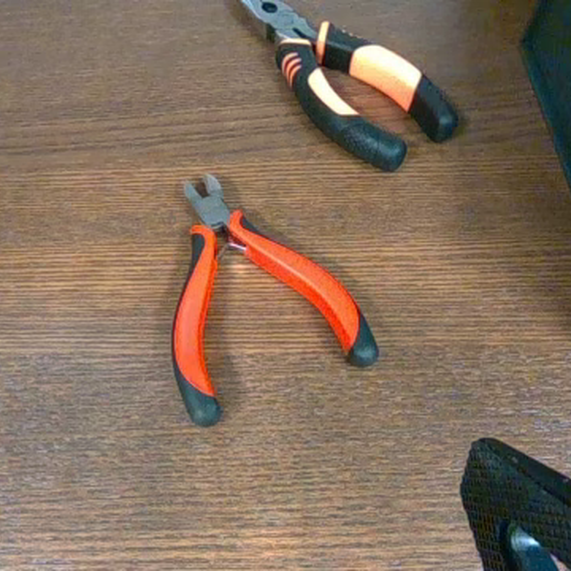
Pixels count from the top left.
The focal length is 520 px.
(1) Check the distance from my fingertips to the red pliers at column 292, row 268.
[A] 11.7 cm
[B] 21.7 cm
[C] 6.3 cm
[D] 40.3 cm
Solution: A
